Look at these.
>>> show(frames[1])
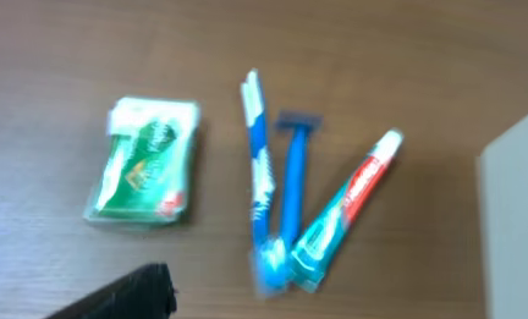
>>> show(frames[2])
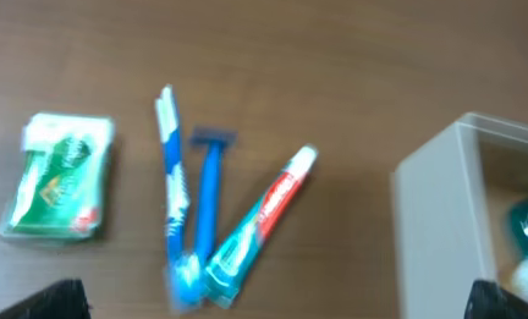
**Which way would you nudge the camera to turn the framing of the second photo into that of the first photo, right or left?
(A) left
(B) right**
A

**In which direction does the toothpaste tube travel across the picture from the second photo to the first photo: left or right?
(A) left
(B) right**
B

